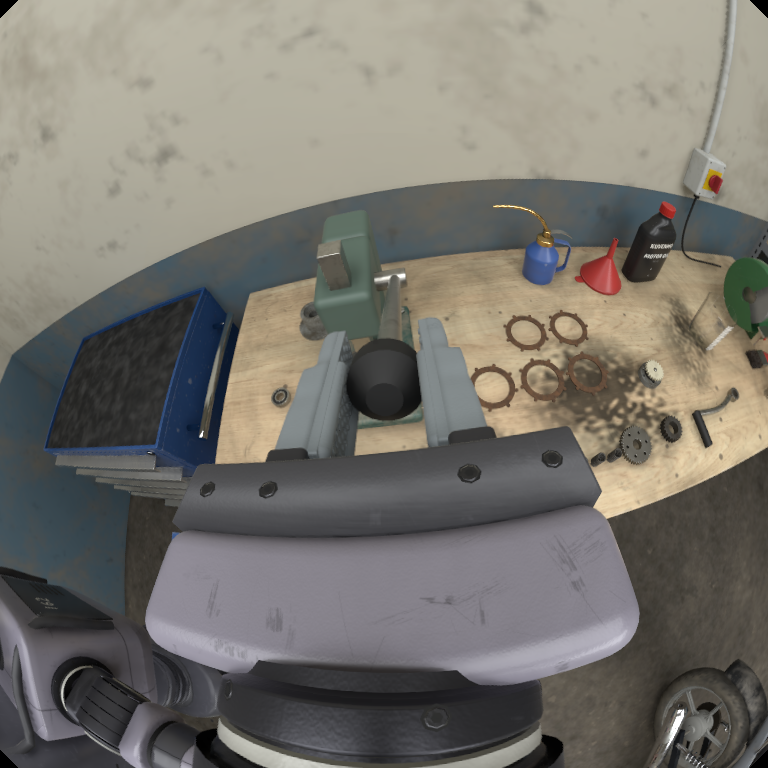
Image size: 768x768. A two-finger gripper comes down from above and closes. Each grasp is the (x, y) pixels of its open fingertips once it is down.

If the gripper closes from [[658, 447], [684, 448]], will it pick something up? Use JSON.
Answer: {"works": false, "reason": "misses"}

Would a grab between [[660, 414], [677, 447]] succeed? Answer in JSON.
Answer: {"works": true}

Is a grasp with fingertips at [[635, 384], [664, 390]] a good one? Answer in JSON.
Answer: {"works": false, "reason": "slips"}

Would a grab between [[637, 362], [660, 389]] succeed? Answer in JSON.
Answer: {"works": true}

